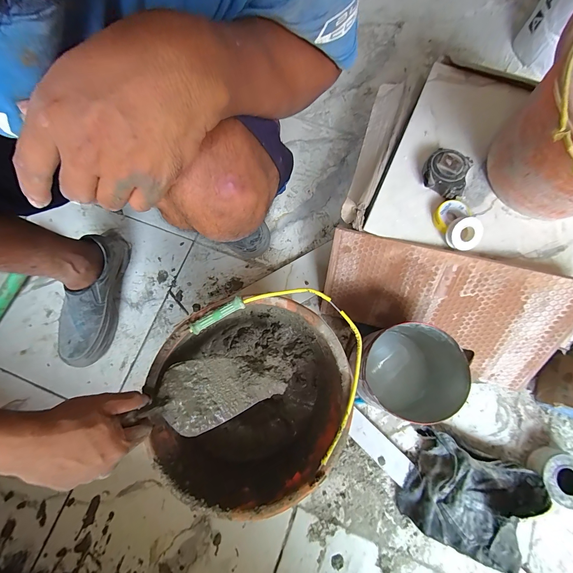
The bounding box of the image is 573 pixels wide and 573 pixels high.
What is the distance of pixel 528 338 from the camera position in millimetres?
466

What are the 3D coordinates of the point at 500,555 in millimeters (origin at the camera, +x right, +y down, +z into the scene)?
(359, 452, 463)

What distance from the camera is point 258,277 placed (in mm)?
607

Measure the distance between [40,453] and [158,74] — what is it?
1.050 ft

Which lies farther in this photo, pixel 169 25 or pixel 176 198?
pixel 176 198

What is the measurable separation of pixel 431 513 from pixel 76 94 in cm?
68.3

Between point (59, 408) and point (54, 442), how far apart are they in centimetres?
3.1

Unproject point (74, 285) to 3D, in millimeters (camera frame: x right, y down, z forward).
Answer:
(-395, -2, 516)

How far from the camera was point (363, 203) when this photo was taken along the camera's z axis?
48.5cm

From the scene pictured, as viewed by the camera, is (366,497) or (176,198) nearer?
(176,198)

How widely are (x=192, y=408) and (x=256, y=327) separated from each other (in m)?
0.161

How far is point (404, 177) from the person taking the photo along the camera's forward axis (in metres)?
0.496

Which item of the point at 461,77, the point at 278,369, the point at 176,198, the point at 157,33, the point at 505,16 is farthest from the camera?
the point at 505,16

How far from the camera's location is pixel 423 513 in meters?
0.472

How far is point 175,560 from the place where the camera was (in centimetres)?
49.0

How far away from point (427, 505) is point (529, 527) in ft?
0.643

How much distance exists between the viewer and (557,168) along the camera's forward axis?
14.13 inches

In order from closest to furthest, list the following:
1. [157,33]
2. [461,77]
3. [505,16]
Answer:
[157,33] → [461,77] → [505,16]

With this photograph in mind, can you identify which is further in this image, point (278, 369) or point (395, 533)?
point (395, 533)

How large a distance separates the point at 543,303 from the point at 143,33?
0.575 m

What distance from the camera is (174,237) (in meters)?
0.629

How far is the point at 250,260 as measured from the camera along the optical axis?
61.9cm

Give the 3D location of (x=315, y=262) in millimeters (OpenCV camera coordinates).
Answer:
(63, -52, 605)
